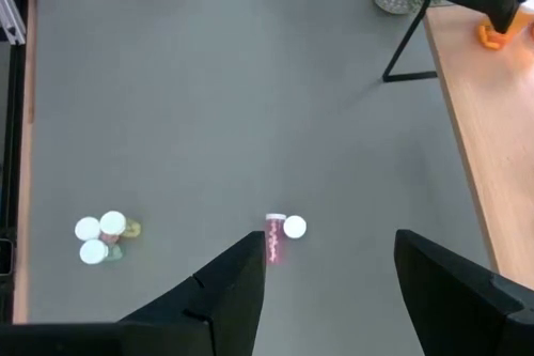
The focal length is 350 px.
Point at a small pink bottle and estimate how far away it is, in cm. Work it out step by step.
Location: (276, 219)
Edge pixels: (272, 263), (276, 214)
Apparent span = sqrt((276 - 272)^2 + (263 - 214)^2) = 49 px
True span: about 6.3 cm
Distance from the camera = focal length * true span / apparent span = 350 * 6.3 / 49 = 45.0 cm
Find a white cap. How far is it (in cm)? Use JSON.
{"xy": [95, 250], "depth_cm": 38.2}
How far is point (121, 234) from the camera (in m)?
0.427
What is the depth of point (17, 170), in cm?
45.8
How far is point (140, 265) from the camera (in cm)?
43.7
